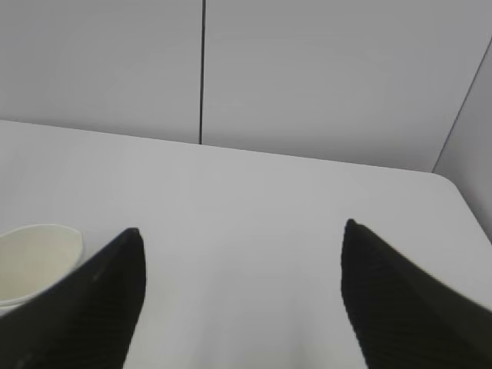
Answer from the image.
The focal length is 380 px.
[request] Figure out whether the cup located at (x=34, y=257) lies left or right of the hand. Return JSON.
[reply] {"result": "left"}
[request] How much approach distance remains between the fingertips and the cup located at (x=34, y=257)? I need it in cm. Roughly is fine. Return JSON.
[reply] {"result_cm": 16}
